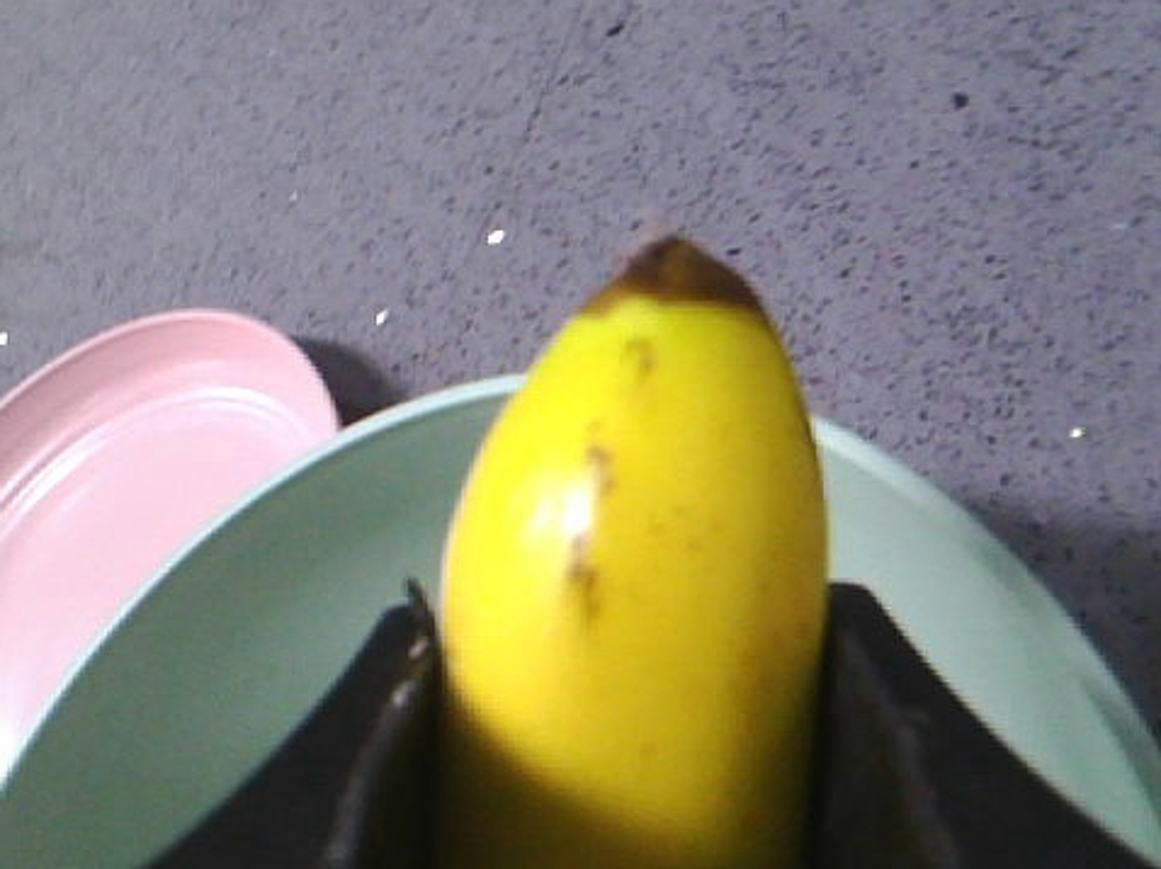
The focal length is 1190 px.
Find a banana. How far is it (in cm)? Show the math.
Pixel: (632, 578)
Edge pixels: (443, 595), (824, 617)
Span in the image = √((824 - 443)² + (617 - 595)²) = 382 px
Physical span ≈ 3.3 cm
Depth = focal length × physical span / span in the image = 1190 × 3.3 / 382 = 10.3 cm
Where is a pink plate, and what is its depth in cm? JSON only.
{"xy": [134, 438], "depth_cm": 39.3}
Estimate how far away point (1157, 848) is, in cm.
13.5
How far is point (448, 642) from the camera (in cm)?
10.5
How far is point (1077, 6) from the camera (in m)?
0.321
